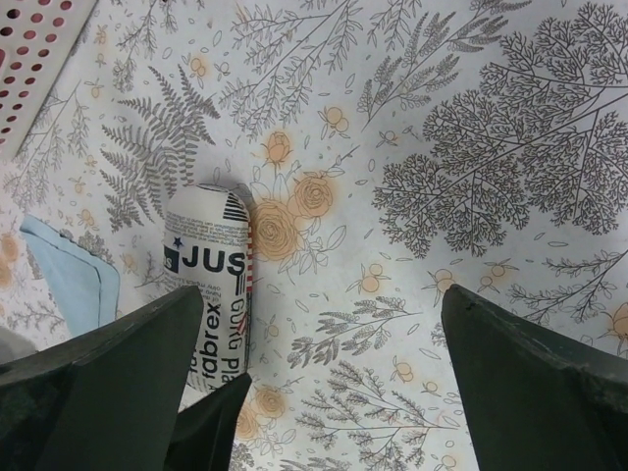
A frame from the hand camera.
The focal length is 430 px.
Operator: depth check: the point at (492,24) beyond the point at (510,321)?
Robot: yes
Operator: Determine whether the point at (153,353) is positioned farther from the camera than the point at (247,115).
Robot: no
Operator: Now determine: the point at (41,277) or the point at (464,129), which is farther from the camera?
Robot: point at (41,277)
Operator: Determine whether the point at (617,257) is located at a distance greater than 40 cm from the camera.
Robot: no
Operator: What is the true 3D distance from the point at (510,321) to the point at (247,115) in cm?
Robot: 22.5
